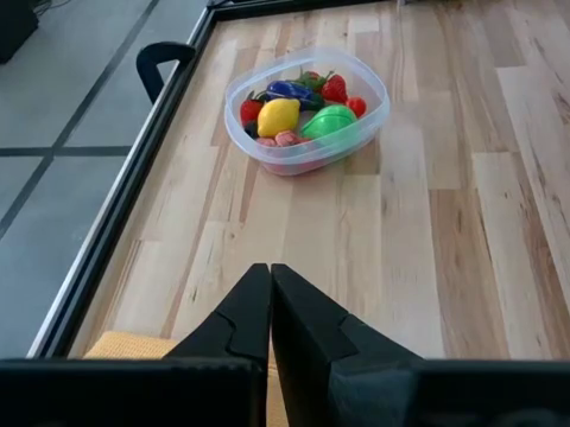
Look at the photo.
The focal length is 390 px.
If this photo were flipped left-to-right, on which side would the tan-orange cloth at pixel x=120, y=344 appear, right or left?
right
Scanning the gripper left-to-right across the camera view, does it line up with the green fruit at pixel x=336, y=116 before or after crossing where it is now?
after
